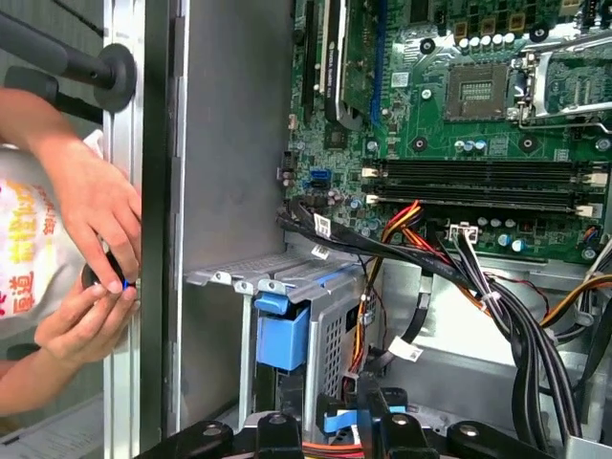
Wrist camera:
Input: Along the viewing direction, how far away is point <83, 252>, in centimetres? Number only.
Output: 41.2
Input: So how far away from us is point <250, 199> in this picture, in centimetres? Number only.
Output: 30.9
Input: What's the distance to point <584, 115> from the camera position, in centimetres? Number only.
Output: 23.8
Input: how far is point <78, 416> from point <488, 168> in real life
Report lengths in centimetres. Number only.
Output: 118.2
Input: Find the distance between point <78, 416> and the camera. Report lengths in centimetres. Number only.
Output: 101.5
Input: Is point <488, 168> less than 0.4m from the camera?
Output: Yes.
